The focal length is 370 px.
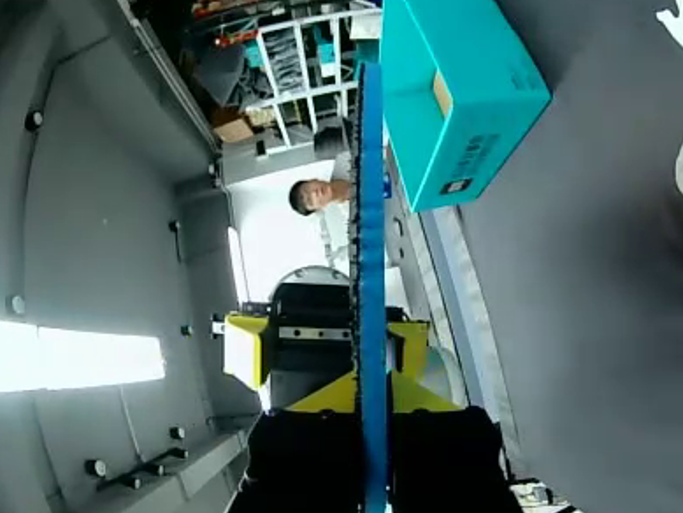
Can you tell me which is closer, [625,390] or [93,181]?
[625,390]

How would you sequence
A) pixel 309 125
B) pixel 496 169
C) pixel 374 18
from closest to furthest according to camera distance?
pixel 496 169
pixel 374 18
pixel 309 125

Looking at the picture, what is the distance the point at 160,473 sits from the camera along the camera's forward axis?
2647 mm

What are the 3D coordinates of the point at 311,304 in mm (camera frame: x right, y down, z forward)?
(-20, 32, 247)

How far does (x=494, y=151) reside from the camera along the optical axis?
1.657 feet

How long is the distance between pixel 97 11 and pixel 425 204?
134.54 inches

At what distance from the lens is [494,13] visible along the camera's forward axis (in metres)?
0.404

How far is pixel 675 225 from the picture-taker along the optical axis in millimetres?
231

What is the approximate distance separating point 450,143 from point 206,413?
5145 mm

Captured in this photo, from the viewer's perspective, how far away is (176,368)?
4.180 metres

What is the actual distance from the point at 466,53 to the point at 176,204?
17.860 feet

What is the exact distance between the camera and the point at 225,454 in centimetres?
390.1

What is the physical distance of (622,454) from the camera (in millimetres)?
338

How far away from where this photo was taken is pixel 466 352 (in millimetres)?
1141

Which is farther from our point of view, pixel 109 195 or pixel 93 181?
pixel 109 195

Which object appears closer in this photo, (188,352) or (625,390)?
(625,390)

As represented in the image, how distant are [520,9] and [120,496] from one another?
3.304 metres

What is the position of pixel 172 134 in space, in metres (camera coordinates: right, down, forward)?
(-2.144, -1.486, 4.114)

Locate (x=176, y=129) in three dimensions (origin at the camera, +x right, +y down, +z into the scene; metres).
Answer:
(-2.068, -1.527, 4.048)

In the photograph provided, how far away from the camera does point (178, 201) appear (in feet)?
16.814

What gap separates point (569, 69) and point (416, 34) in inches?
14.52

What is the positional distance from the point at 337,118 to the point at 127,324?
3.569 m

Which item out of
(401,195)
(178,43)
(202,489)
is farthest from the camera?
(202,489)
